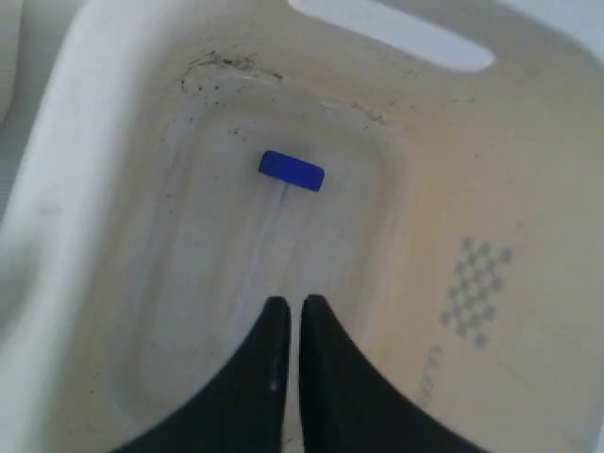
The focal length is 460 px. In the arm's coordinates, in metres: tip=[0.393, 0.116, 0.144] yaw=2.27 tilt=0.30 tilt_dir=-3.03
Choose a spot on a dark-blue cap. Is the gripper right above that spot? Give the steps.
Dark-blue cap: at (292, 171)
Spot straight below the gripper: (253, 237)
Gap right in the picture ≈ 0.020 m
Gap up in the picture ≈ 0.037 m
Picture right, in the arm's axes = (cos(yaw), sin(yaw)) = (cos(2.27), sin(2.27)) = (-0.644, 0.765)
Picture up, in the arm's axes = (-sin(yaw), cos(yaw)) = (-0.765, -0.644)
Move = gap right * picture right + gap up * picture up = 0.020 * (-0.644, 0.765) + 0.037 * (-0.765, -0.644) = (-0.041, -0.009) m
Goal = tip + move = (0.393, 0.116) + (-0.041, -0.009) = (0.352, 0.107) m
Length of the move = sqrt((-0.041)^2 + (-0.009)^2) = 0.042 m
Lined up (within 0.02 m)? 0.042 >= 0.02, so no
